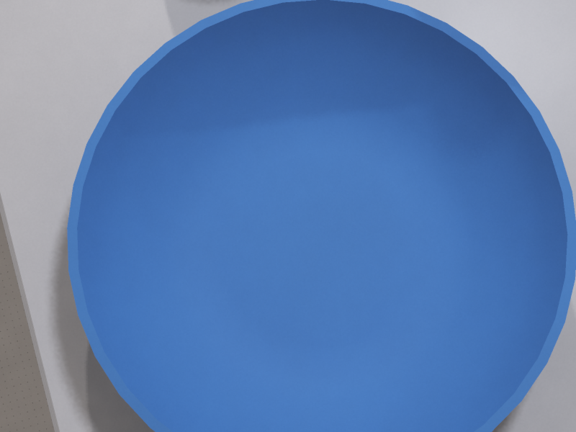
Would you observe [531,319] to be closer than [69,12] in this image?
Yes

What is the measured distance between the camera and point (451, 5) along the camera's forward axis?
1.193 feet

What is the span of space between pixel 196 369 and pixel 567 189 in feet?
0.411

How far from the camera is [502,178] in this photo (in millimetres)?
336

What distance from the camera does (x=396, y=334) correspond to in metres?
0.339

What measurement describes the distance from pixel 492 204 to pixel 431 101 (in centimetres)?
3.8

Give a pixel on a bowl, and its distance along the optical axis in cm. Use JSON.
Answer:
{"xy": [322, 227], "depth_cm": 34.6}

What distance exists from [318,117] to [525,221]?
75 millimetres

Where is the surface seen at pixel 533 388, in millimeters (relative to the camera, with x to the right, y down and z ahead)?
(78, 55, 340)

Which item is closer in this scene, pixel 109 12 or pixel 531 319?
pixel 531 319

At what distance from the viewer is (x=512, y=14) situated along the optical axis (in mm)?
363

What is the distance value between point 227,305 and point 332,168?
0.056m

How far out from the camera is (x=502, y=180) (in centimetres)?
33.6

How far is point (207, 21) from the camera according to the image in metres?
0.330

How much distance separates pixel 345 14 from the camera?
0.334 m

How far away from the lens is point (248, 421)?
0.323 meters

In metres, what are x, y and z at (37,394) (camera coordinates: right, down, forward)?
(-0.286, 0.204, 1.214)
